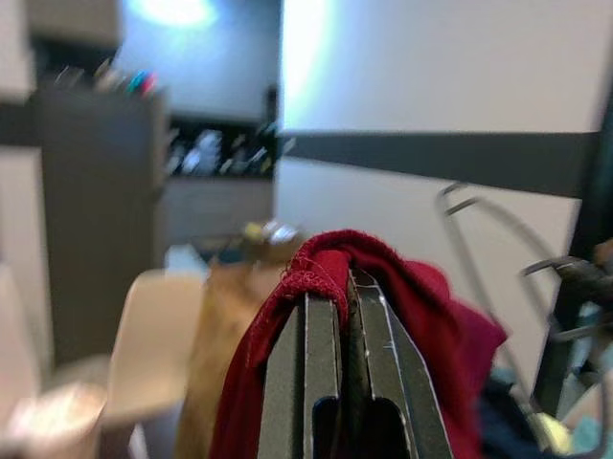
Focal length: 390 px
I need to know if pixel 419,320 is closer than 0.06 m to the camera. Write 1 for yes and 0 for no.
0
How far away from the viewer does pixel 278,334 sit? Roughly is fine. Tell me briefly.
Roughly 0.10 m from the viewpoint.
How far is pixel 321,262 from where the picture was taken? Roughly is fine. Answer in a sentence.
The camera is 0.10 m from pixel 321,262.
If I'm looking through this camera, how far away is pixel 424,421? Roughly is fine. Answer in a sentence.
It's roughly 0.06 m from the lens.
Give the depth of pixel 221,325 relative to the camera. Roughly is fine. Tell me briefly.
About 0.46 m from the camera.
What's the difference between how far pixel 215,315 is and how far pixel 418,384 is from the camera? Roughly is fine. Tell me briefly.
By about 0.41 m.
